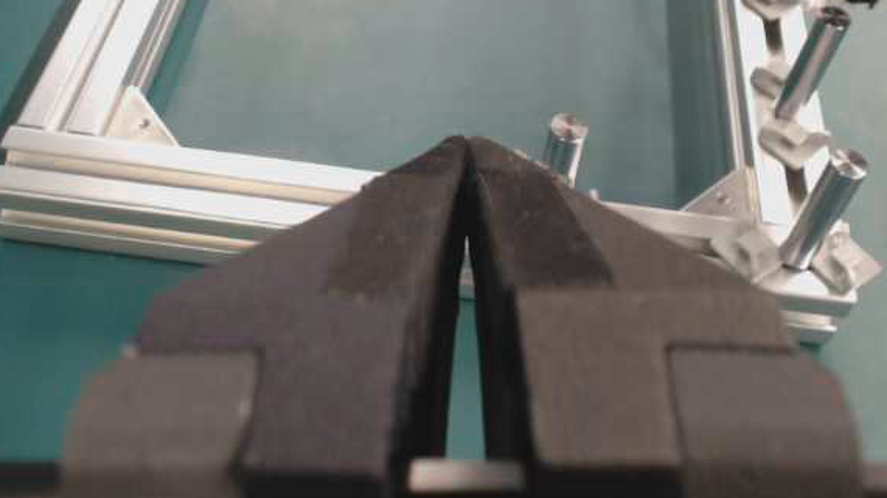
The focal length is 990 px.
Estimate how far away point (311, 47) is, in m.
0.436
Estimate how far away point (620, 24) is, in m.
0.461
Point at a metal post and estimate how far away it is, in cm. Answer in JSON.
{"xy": [844, 176], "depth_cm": 30.2}
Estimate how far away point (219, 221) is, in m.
0.341
